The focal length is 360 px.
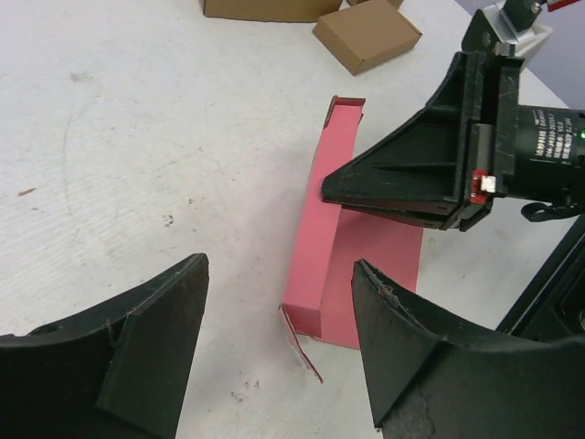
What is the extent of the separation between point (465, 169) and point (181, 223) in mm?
224

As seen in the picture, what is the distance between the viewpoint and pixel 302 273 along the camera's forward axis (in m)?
0.217

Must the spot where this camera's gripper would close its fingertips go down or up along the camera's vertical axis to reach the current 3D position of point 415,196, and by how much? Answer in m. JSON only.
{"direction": "up", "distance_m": 0.033}

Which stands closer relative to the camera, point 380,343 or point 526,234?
point 380,343

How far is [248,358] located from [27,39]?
0.367 m

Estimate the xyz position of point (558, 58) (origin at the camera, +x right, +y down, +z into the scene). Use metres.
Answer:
(0.453, -0.280, 0.602)

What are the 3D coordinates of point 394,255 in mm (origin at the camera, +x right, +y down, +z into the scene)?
(101, 31, 348)

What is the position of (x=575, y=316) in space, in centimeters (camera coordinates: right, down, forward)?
(30.8, 10.1, 38.4)

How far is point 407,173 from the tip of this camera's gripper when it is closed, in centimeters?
11.1

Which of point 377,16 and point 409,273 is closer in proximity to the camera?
point 409,273

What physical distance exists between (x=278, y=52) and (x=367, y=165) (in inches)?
11.11

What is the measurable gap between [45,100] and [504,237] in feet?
1.625

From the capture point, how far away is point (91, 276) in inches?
10.70

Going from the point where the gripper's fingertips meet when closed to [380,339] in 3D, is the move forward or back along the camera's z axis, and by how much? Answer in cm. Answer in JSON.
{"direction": "back", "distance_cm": 5.1}

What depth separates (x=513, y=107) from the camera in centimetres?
19.2

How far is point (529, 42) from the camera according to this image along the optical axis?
23.6cm

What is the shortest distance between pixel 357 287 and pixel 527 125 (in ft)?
0.476

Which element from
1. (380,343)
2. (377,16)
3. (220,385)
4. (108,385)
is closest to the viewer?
(108,385)

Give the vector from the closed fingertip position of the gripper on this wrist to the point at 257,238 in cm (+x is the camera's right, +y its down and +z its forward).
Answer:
(-2.5, -0.4, 17.5)

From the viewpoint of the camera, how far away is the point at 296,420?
269 millimetres

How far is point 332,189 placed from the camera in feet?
0.740

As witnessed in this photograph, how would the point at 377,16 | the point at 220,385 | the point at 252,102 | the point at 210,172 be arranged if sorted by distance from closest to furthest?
the point at 220,385 → the point at 210,172 → the point at 252,102 → the point at 377,16

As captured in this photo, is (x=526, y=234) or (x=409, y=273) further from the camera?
(x=526, y=234)

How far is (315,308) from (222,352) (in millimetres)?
107

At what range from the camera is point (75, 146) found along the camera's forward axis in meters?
0.312

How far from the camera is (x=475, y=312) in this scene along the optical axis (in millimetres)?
357

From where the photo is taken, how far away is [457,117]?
0.209 m
